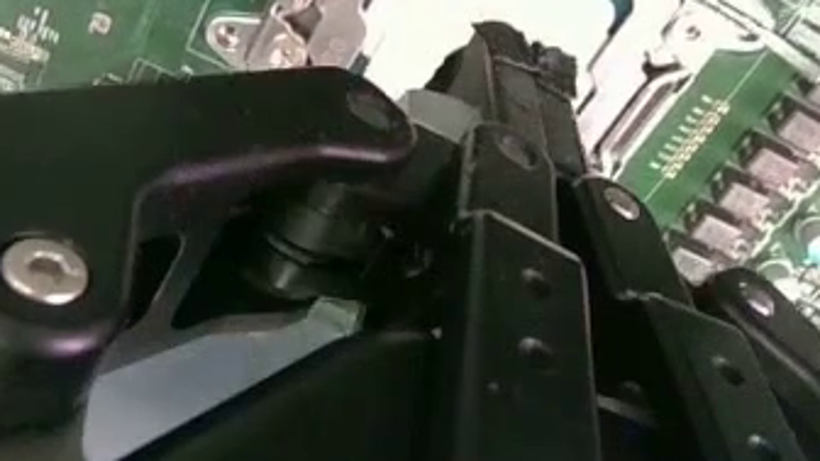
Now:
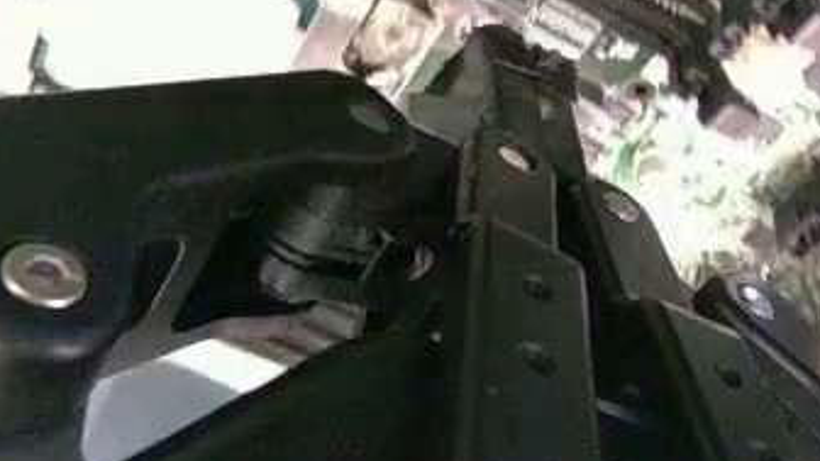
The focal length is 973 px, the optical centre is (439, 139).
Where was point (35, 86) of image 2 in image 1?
hidden
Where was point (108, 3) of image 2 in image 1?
[436, 15]
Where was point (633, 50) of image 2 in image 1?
out of view
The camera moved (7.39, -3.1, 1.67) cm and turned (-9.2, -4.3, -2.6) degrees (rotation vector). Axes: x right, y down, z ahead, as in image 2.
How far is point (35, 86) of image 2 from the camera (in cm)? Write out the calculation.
Match in image 1: hidden, so can't triangulate
Depth: about 18.5 cm
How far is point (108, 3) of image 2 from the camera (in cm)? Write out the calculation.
Match in image 1: (436, 15)
Lens distortion: small
Corrected for the turn = (436, 15) rotated by (9.2, 4.3, 2.6) degrees = (520, -147)
Parallax in x = 520 - 108 = 412 px
Pixels from centre = 520 - 439 = 81 px
Depth = (focal length * move right - pixels from centre * move ahead) / parallax = (973 * 7.39 - 81 * 1.67) / 412 = (7190.47 - 135.27) / 412 = 7055.2 / 412 = 17.1 cm
